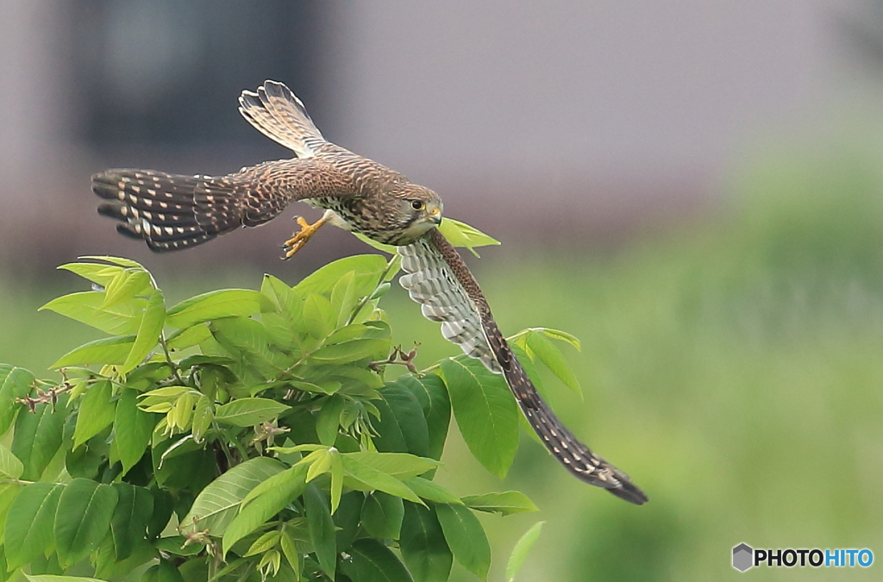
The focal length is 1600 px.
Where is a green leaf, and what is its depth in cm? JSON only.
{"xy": [483, 412], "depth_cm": 143.2}
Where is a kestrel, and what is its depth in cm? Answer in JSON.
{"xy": [357, 213], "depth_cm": 162.6}
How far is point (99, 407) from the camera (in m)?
1.31
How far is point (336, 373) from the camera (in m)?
1.33
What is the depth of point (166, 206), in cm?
138.3
